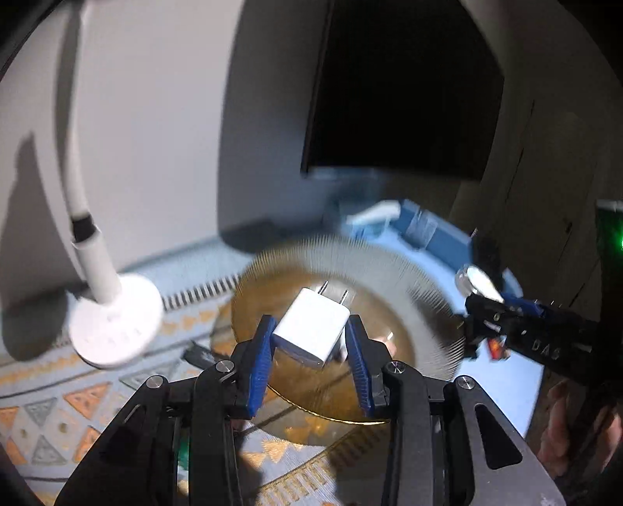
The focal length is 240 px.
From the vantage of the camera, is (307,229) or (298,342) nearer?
(298,342)

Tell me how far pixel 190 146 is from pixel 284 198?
205 mm

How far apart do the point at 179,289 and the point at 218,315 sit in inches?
3.17

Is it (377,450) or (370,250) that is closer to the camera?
(377,450)

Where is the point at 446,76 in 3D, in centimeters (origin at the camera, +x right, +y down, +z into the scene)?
(29.1, -39.2, 33.2)

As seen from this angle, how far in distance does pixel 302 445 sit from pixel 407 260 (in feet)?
0.92

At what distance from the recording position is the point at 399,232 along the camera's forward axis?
572 millimetres

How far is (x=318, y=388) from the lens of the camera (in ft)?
0.78

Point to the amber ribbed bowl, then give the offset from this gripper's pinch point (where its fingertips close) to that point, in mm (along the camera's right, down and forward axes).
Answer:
(428, 295), offset (168, 15, 175)

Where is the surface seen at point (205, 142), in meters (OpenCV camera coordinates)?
(-0.149, -0.169, 0.291)

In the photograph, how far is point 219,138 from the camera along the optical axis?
30.0 centimetres

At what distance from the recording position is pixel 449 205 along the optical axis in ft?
3.29

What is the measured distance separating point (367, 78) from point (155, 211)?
36.4 centimetres

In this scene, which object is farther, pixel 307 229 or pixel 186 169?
pixel 307 229

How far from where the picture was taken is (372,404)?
0.06m

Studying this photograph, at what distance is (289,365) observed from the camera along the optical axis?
0.26 meters

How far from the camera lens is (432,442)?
0.04 metres

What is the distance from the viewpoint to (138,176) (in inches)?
10.06

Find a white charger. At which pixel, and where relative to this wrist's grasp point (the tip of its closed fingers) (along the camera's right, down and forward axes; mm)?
[311,331], offset (1, -4, -30)
